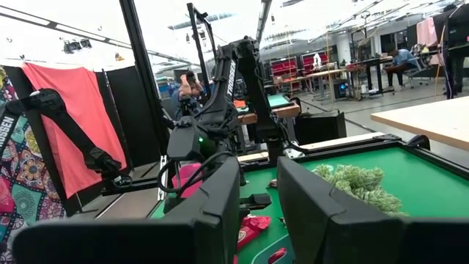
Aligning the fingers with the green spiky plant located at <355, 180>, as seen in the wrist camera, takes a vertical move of 0.116 meters down.
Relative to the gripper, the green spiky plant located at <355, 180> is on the right.
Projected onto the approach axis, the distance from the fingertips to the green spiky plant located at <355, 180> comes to 0.176 meters.
